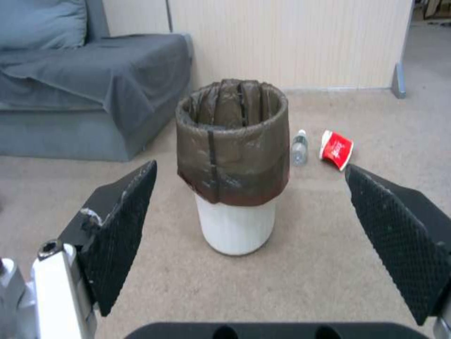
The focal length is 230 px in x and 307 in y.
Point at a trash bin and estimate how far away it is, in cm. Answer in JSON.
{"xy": [234, 130], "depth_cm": 40.0}
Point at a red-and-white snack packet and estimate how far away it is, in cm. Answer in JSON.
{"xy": [336, 149], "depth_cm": 78.5}
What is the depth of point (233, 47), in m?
1.430
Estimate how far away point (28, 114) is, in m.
0.946
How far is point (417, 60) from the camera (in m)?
1.648
